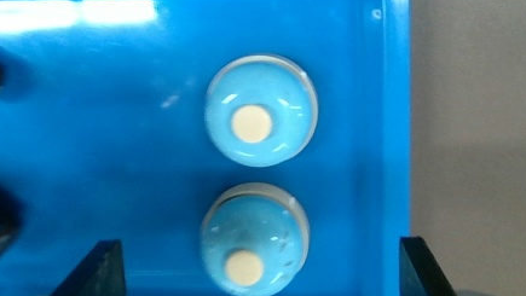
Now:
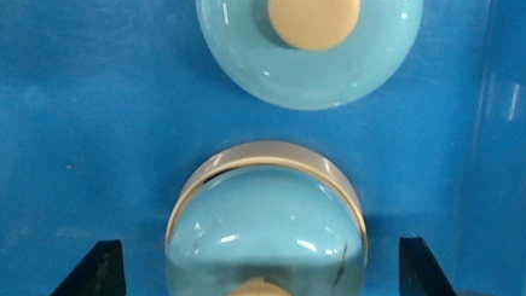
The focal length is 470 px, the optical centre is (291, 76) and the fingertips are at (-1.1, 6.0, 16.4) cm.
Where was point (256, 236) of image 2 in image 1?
[242, 229]
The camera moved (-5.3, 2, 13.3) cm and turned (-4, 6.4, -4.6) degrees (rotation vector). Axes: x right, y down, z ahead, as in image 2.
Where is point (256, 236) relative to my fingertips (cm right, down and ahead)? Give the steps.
In image 1: (242, 229)
Lens distortion: small
Without the rotation = (242, 229) rotated by (4, -6.4, 4.6) degrees = (179, 190)
Disparity in x = 179 - 256 = -77 px
Pixels from centre = 179 - 291 = -112 px
Depth = (focal length * move right - pixels from centre * move ahead) / disparity = (470 * (-5.3) - (-112) * 13.3) / (-77) = (-2491 - (-1489.6)) / (-77) = -1001.4 / (-77) = 13.0 cm
Right of the camera = (x - centre x) * depth / focal length = (256 - 291) * 13.0 / 470 = -1.0 cm
Down from the camera = (y - centre y) * depth / focal length = (236 - 76) * 13.0 / 470 = 4.4 cm
From the fingertips = (right, down, depth) - fingertips = (-1.0, 4.4, 13.0) - (-1.1, 6.0, 16.4) = (0.1, -1.6, -3.4) cm
Would closing now pinch that exact spot? no
